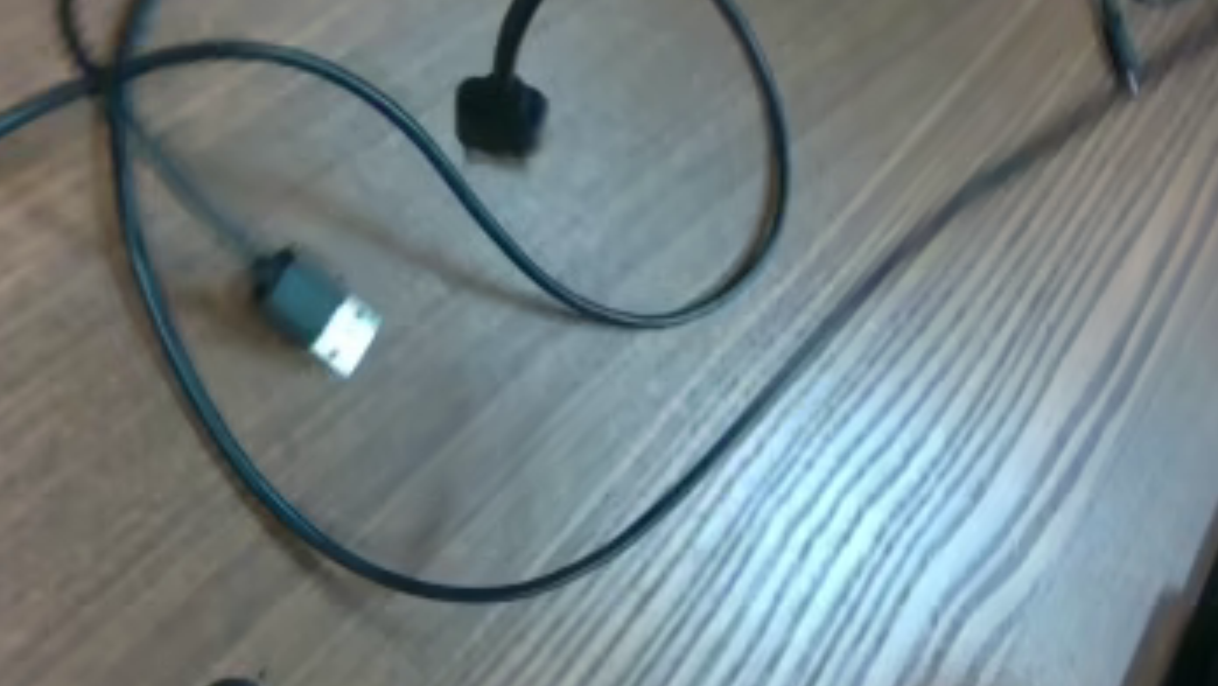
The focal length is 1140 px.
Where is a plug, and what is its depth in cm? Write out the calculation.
Position in the image: (323, 320)
Edge pixels: (254, 266), (367, 349)
Size in the image = sqrt((367 - 254)^2 + (349 - 266)^2) = 140 px
Actual size ≈ 3.0 cm
Depth = focal length * actual size / size in the image = 1140 * 3.0 / 140 = 24.4 cm
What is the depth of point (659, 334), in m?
0.301
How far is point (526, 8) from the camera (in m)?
0.291
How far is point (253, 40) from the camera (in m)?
0.245
